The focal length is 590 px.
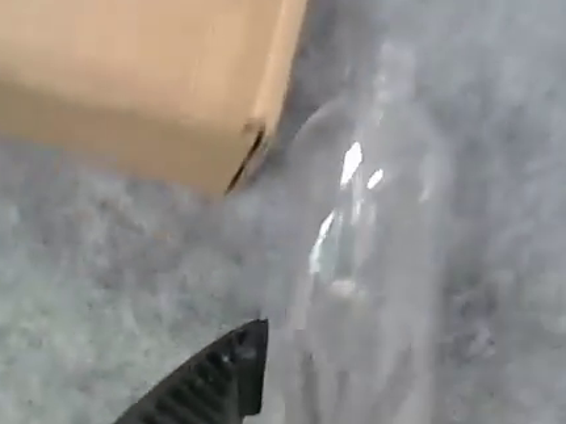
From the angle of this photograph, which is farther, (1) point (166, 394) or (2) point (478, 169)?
(2) point (478, 169)

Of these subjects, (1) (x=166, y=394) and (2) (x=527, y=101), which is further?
(2) (x=527, y=101)

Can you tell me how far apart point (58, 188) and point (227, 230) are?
0.044 meters

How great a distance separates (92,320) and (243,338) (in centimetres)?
4.9

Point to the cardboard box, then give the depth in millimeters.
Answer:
[105, 49], 165 millimeters

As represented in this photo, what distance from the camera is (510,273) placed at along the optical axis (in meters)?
0.176

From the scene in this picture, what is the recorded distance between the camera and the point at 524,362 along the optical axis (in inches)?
6.74

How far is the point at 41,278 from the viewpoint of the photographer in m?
0.153

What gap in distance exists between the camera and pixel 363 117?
177 millimetres

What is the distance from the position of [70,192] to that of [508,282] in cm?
12.7

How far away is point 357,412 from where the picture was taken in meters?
0.159

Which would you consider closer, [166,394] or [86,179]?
[166,394]

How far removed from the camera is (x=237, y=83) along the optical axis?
0.166 meters

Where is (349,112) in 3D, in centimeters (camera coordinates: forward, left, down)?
(17.7, -2.0, -3.0)

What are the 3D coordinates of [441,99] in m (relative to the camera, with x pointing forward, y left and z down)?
(0.183, -0.049, -0.035)

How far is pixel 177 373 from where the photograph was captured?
0.111 meters

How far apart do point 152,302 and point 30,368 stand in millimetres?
32

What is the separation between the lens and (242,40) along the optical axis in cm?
17.0

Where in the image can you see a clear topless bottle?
[368,323]
